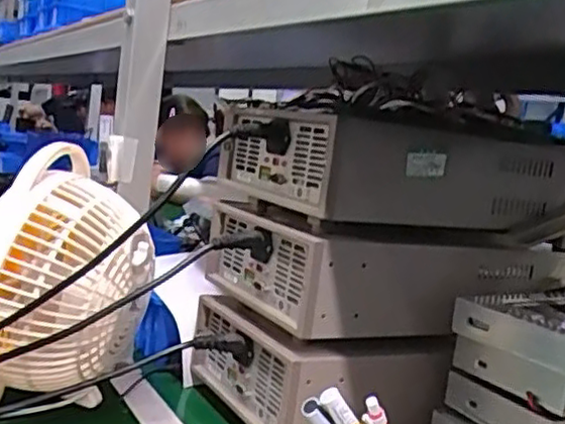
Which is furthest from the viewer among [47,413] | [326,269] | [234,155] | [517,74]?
[517,74]

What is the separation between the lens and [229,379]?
734 mm

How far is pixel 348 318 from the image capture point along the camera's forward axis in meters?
0.641

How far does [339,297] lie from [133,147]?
335 mm

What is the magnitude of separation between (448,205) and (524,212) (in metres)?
0.099

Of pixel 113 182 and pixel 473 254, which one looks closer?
pixel 473 254

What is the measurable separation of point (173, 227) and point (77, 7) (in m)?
0.653

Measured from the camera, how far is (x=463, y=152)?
656 millimetres

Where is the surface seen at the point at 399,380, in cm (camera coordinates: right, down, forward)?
(11.1, 16.0, 66.7)

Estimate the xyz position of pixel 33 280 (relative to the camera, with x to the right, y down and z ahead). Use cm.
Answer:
(-22.0, 6.0, 61.7)

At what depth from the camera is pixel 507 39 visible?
931 millimetres

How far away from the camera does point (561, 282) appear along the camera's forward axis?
2.446 feet

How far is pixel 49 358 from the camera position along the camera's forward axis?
635mm

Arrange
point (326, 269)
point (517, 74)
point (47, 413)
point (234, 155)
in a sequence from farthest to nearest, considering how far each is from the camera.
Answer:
point (517, 74) > point (234, 155) > point (47, 413) > point (326, 269)

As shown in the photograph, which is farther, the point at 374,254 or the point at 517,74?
the point at 517,74

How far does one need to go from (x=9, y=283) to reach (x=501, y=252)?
0.474m

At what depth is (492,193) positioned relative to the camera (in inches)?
26.98

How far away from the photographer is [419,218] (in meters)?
0.659

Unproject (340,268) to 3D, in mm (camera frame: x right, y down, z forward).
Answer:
(52, 50, 625)

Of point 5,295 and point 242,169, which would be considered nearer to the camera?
point 5,295

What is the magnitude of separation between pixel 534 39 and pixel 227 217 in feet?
1.635

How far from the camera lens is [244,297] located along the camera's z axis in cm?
73.8

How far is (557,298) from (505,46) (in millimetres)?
387
